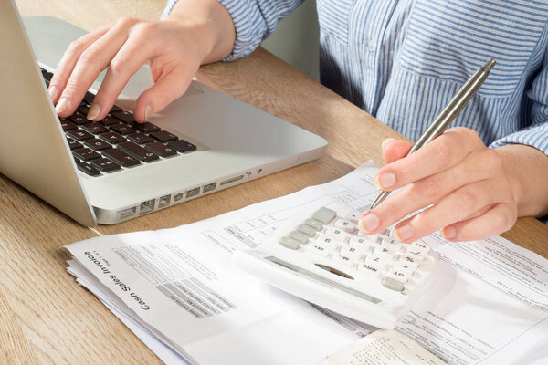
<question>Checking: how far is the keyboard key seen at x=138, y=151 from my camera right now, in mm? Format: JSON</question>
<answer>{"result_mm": 747}</answer>
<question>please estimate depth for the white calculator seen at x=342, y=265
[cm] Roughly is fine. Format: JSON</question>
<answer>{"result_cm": 65}</answer>
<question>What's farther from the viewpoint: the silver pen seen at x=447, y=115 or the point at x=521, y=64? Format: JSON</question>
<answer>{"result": "point at x=521, y=64"}</answer>
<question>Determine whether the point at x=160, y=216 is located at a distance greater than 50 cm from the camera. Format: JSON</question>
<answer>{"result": true}</answer>
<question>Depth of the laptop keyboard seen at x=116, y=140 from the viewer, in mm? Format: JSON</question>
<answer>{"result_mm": 761}</answer>
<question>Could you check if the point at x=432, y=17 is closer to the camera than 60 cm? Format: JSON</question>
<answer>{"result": false}</answer>
